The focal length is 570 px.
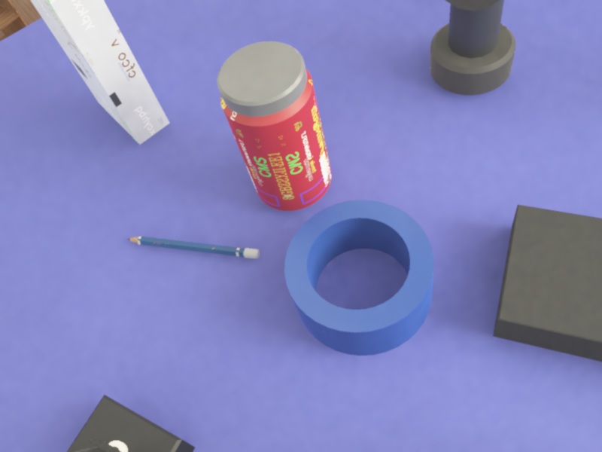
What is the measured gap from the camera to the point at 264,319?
456 mm

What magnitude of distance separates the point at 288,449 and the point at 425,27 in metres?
0.444

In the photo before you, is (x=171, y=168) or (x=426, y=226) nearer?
(x=426, y=226)

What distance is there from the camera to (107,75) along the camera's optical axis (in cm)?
51.1

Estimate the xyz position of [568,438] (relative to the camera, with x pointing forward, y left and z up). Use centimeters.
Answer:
(37.4, -17.7, -14.0)

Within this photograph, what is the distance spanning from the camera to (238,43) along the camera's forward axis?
2.104 ft

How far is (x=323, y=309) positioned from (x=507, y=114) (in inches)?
10.54

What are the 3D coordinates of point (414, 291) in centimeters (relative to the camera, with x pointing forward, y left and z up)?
(39.5, -7.9, -4.6)

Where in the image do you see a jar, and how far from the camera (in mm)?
(276, 123), 407 mm

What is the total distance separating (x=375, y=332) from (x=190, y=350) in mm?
156

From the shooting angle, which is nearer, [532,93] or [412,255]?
[412,255]

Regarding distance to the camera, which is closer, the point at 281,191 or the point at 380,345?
the point at 380,345

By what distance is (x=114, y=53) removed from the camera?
50.2 centimetres

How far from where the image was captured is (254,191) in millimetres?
526

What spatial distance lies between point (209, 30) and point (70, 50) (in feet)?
0.602

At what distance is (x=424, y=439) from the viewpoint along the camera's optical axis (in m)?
0.389

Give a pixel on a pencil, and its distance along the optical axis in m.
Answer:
[197, 247], 0.495 m

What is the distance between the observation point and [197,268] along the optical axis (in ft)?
1.617

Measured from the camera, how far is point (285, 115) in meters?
0.406
